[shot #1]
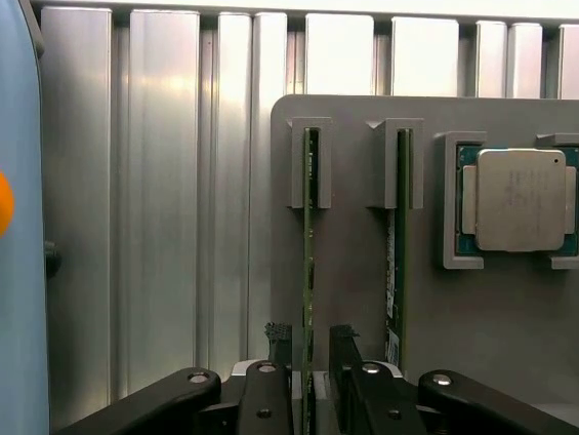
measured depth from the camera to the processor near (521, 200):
166 millimetres
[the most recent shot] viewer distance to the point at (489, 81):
186 millimetres
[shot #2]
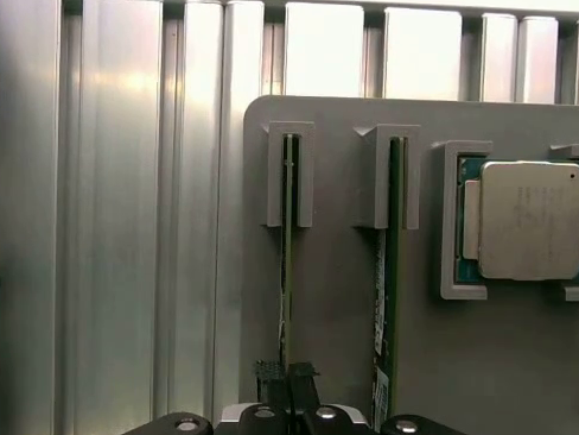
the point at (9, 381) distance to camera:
178 millimetres
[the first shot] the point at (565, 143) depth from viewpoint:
170 millimetres
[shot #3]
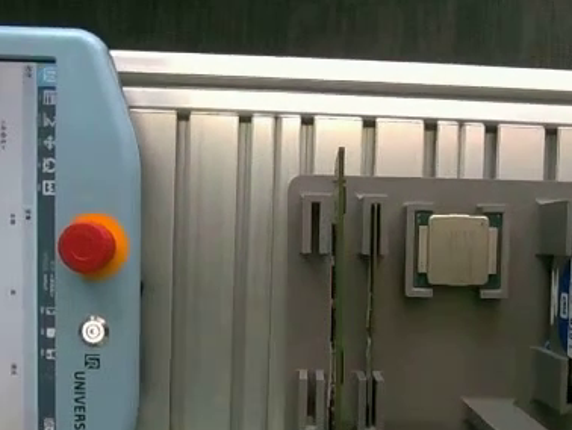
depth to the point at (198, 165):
390 millimetres
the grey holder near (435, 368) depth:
373 millimetres
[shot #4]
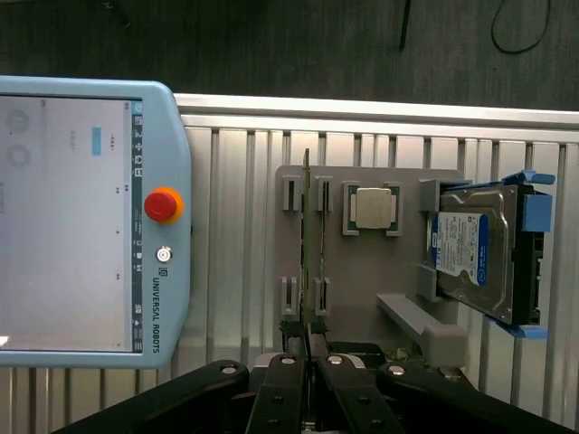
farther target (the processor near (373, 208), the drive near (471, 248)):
The processor
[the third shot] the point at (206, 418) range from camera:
380 millimetres
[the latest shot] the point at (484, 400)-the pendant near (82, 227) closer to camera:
The point at (484, 400)
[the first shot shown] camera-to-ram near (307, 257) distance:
160 millimetres
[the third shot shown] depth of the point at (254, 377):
381 millimetres
